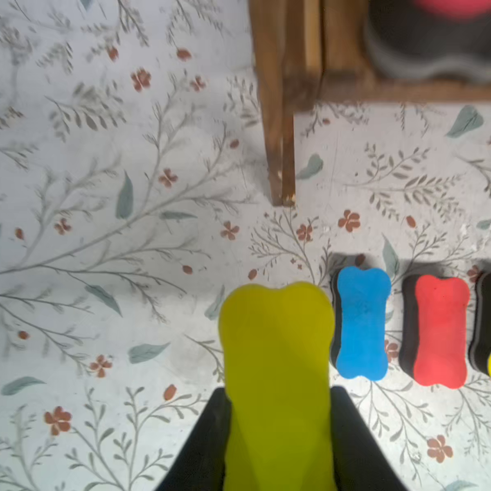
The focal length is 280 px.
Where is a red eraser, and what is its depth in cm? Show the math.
Location: (441, 295)
Edge pixels: (419, 331), (465, 332)
Apparent span = √((465 - 419)² + (332 - 331)²) = 46 px
True span ≈ 3.2 cm
Depth = focal length · true span / apparent span = 280 · 3.2 / 46 = 19.5 cm
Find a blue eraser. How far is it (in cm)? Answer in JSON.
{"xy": [362, 287], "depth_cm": 18.9}
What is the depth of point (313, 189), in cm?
21.4
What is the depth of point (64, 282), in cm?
20.7
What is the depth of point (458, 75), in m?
0.065
